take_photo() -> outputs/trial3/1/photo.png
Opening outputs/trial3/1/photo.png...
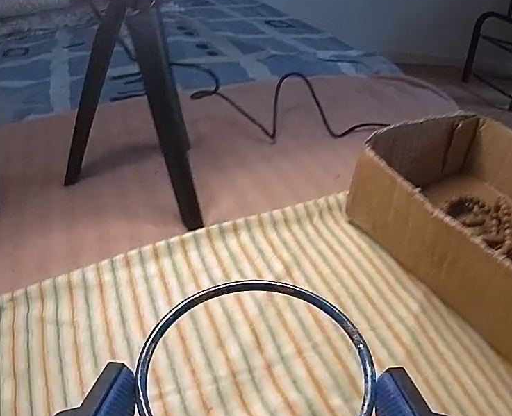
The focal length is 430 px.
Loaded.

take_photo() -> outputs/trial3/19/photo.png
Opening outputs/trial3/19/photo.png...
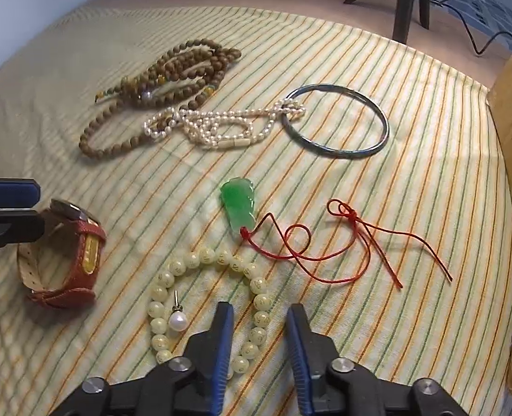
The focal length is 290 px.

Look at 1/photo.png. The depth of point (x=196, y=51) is 71.0 cm.
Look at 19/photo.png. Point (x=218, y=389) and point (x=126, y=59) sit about 28.0 cm from each other.
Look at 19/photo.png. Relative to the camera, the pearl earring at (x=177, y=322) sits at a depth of 11.8 cm.
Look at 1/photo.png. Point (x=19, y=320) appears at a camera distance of 21.7 cm.
